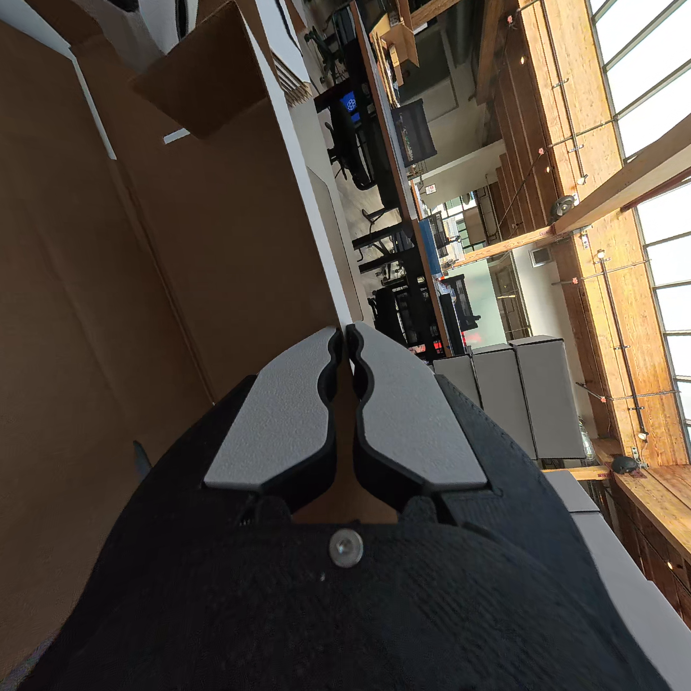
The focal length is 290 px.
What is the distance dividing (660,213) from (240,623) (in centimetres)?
748.3

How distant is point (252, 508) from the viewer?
0.197 ft

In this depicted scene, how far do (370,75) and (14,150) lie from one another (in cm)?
203.3

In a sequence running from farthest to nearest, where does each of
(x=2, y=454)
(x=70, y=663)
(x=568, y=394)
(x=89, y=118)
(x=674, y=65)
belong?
(x=674, y=65), (x=568, y=394), (x=89, y=118), (x=2, y=454), (x=70, y=663)

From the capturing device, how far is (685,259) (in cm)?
467.3

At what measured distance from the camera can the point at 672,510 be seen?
13.963 feet

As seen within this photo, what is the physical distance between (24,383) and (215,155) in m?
0.13

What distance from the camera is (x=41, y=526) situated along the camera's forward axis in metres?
0.11

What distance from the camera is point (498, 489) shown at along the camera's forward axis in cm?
6.3

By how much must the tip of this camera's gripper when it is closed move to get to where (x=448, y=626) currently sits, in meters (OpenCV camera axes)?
(0.014, 0.048, -0.103)

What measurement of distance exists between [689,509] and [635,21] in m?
7.41

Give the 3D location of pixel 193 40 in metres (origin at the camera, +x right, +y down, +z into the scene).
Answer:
(-0.056, -0.112, 0.106)

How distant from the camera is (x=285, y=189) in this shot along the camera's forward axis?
0.457 ft

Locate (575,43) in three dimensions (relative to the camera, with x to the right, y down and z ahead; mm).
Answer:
(3963, -5209, 4992)

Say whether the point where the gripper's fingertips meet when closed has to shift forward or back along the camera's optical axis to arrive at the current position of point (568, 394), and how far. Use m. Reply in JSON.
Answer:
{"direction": "forward", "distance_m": 0.224}

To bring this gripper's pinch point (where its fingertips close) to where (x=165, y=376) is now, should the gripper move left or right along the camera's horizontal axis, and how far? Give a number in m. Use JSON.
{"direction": "left", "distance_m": 0.102}

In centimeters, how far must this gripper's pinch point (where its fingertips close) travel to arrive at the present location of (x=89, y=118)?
18.2

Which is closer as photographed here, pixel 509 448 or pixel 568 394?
pixel 509 448

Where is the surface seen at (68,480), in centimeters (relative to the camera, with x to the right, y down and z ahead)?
(-11.1, 5.4, 11.6)

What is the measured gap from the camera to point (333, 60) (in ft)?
12.45

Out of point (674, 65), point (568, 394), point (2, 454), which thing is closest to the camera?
point (2, 454)

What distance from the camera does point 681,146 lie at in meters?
2.43

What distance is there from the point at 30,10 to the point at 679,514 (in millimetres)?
6887

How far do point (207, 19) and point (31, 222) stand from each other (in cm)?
10.9

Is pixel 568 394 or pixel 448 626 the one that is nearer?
pixel 448 626

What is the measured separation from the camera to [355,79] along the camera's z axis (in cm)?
171.9

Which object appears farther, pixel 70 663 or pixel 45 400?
pixel 45 400
